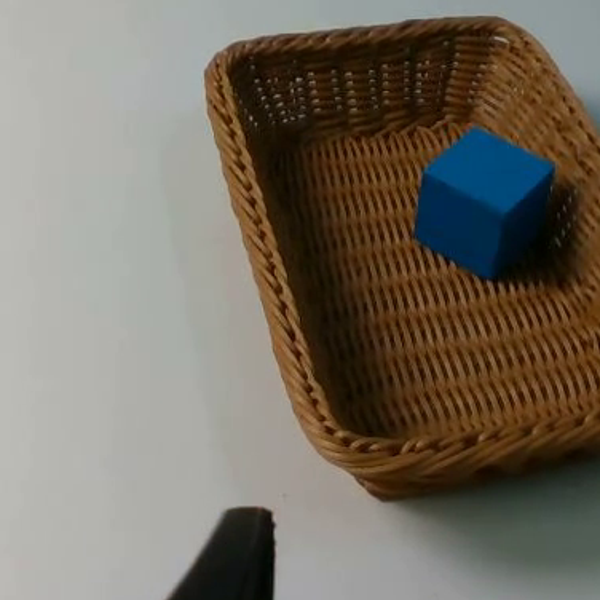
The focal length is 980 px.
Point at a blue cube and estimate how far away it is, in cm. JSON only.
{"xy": [484, 192], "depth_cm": 49.3}
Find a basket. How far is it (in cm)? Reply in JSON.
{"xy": [431, 375], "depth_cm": 48.3}
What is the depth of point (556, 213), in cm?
54.1
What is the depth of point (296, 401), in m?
0.405
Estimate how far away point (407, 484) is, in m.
0.437
